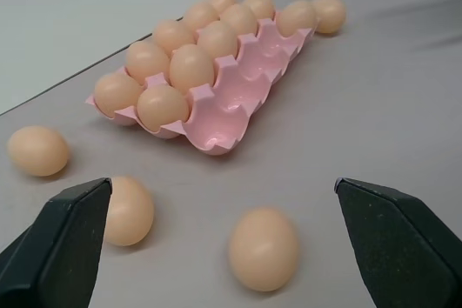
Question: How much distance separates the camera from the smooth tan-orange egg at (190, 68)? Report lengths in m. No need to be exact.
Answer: 0.28 m

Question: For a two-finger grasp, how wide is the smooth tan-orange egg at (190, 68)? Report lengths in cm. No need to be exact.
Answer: 4 cm

